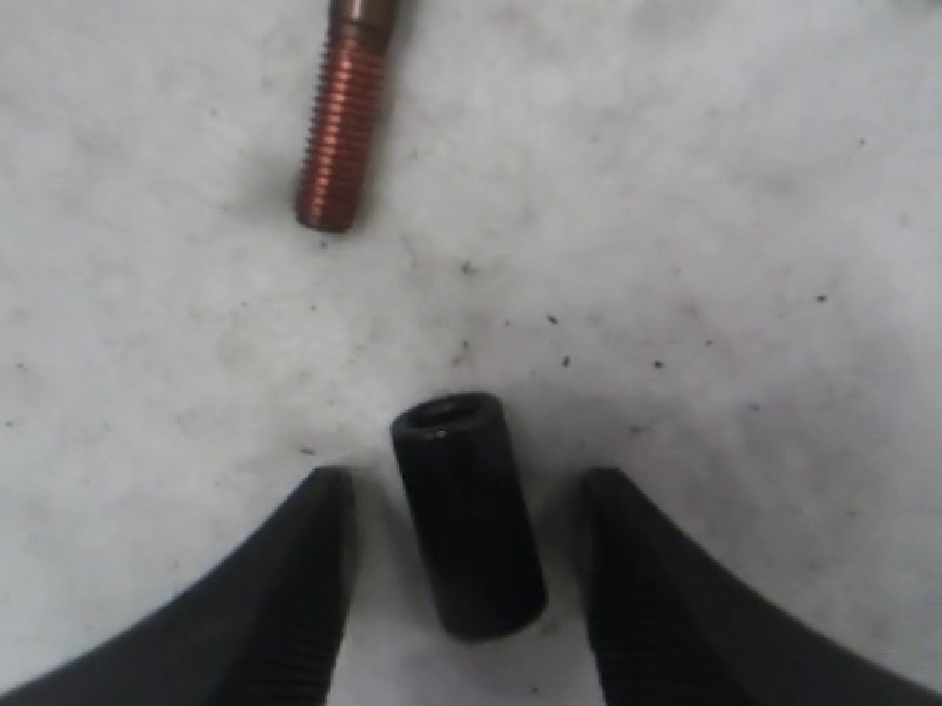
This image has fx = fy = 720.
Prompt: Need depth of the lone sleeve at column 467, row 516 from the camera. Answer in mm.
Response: Estimated at 109 millimeters.

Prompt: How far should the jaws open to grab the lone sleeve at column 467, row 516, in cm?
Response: Around 1.7 centimeters across.

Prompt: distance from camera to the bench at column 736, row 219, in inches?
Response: 4.6 inches.

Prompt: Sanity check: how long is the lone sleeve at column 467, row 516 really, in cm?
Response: around 3.8 centimeters

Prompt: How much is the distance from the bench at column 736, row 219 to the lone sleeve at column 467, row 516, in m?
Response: Straight line: 0.063 meters.

